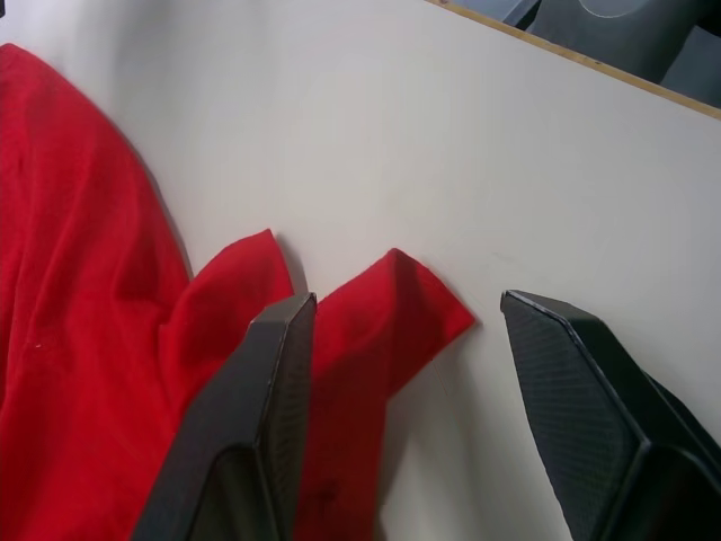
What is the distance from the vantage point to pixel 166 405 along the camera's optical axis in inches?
4.95

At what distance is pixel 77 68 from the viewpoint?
0.322 metres

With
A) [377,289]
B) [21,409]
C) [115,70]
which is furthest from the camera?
[115,70]

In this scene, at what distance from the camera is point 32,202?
21.0 cm

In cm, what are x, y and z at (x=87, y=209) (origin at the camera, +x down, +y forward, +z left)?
(-2.7, 19.6, 12.2)

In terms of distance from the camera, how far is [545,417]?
0.079 m

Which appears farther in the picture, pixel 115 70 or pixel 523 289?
pixel 115 70

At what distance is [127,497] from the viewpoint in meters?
0.123

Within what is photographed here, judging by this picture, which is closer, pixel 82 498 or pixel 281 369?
pixel 281 369

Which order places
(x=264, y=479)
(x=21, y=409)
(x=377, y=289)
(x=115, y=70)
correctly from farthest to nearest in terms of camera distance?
1. (x=115, y=70)
2. (x=21, y=409)
3. (x=377, y=289)
4. (x=264, y=479)

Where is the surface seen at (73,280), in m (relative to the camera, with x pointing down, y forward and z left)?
(0.004, 0.178, 0.116)

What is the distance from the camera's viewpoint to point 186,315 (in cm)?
12.9

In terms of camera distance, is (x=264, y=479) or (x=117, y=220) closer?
(x=264, y=479)

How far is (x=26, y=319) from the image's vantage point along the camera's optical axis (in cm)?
18.0

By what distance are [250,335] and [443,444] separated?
6.6cm

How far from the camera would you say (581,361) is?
0.067 metres

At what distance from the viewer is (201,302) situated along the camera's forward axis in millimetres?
130

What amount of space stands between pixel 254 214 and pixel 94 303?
70mm

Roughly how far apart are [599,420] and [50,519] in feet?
0.524

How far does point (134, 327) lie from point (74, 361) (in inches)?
1.23

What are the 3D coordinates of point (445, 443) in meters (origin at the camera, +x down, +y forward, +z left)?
(0.045, 0.114, -0.022)

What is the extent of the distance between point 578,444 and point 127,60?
0.335 m

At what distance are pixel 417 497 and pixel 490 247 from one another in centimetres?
6.9
